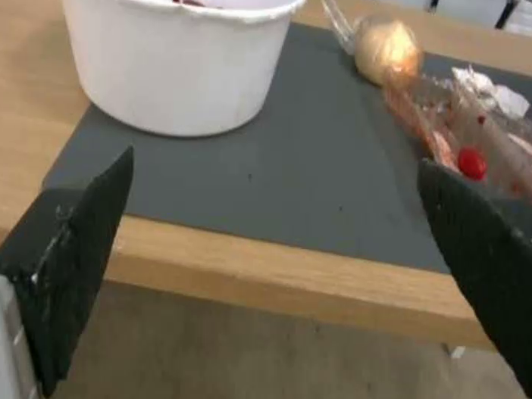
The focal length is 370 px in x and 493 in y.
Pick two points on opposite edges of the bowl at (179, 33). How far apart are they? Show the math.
Real size ≈ 18.2 cm
Opposite edges: (62, 4), (279, 58)
Apparent size = √((279 - 62)² + (58 - 4)²) = 224 px
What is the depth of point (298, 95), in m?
0.416
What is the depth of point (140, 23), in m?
0.264
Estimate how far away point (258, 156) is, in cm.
32.4
